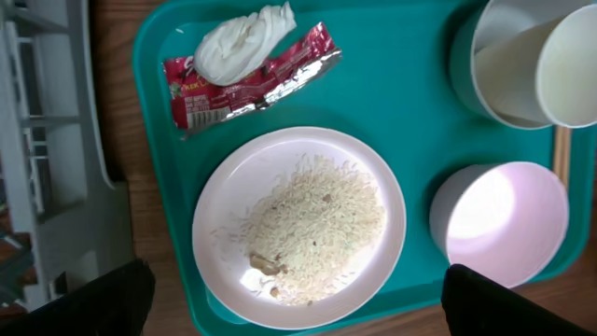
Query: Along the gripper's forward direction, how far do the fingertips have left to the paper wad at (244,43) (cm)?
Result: 16.3 cm.
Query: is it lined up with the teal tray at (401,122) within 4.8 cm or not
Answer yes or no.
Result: No.
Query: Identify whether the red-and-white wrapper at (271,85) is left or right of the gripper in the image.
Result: For the red-and-white wrapper at (271,85), it's left.
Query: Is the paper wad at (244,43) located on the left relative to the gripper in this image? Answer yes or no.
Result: Yes.
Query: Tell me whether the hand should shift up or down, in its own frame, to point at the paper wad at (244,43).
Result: In the gripper's frame, the vertical direction toward the paper wad at (244,43) is up.
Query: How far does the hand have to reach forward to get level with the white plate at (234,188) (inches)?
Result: The white plate at (234,188) is 5.8 in ahead.
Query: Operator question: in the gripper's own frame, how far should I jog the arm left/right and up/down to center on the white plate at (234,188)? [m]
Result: It's 0.053 m to the left and 0.052 m down.
